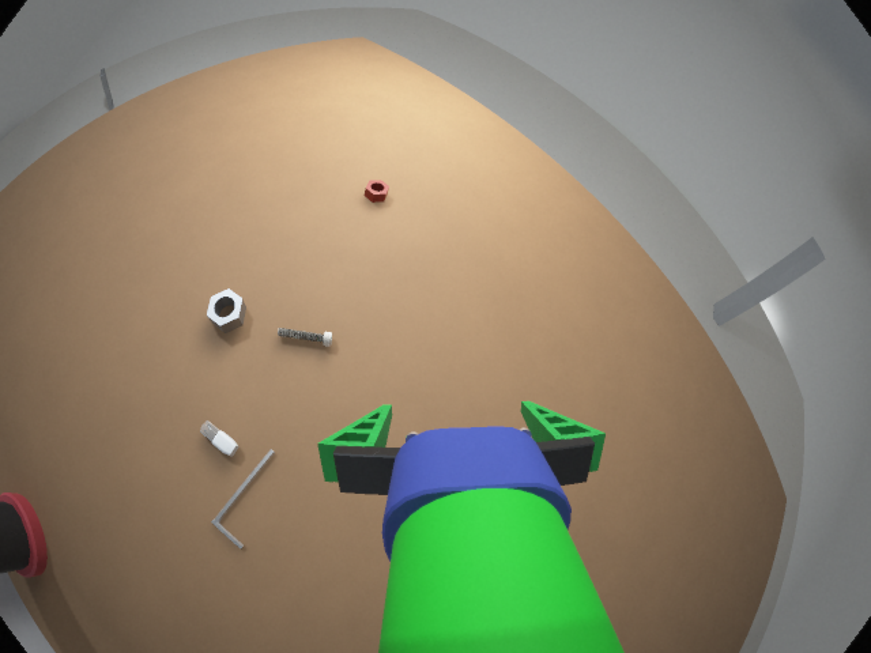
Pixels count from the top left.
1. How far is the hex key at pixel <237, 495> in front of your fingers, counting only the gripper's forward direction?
Roughly 3.2cm
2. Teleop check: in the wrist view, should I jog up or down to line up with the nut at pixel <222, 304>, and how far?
4.1cm up
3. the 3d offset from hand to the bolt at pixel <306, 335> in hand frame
12.0cm to the left, then 1.1cm up, then 12.0cm forward
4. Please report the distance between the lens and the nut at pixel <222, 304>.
Roughly 25.4cm
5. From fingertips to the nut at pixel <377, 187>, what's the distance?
Roughly 31.1cm
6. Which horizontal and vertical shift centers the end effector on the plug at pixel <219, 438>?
17.8cm to the left, then 5.7cm down
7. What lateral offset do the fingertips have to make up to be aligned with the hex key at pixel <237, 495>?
16.5cm to the left
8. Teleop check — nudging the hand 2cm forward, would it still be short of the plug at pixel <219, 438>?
Yep
